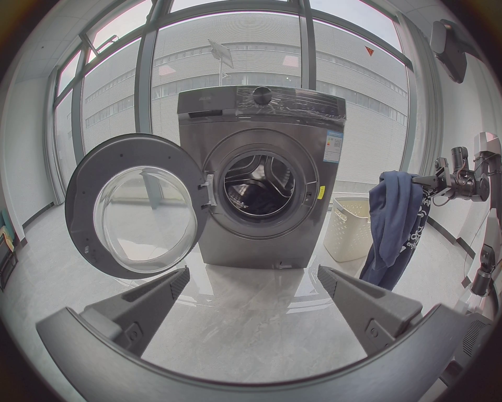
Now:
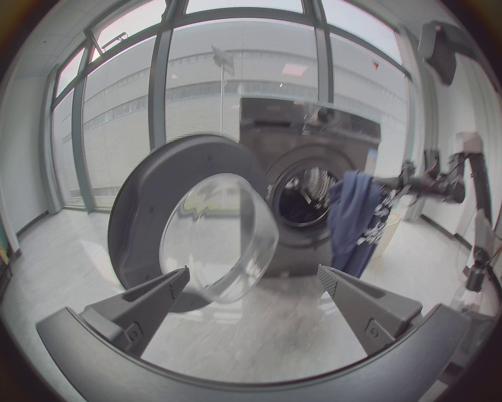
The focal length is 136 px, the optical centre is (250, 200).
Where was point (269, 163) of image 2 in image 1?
[208, 152]
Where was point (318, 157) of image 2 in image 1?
[260, 142]
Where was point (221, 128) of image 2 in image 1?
hidden
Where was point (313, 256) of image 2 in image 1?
[275, 248]
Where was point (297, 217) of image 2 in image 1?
[257, 207]
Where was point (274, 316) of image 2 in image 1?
[225, 304]
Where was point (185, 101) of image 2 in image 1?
[168, 96]
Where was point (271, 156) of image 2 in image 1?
[209, 145]
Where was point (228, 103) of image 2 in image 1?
hidden
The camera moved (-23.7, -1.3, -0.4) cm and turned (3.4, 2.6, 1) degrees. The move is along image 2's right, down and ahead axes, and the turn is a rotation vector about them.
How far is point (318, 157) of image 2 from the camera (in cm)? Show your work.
In image 1: (260, 142)
Lens distortion: too large to triangulate
Estimated depth: about 45.0 cm
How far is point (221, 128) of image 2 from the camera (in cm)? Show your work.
In image 1: hidden, so can't triangulate
Estimated depth: about 108.0 cm
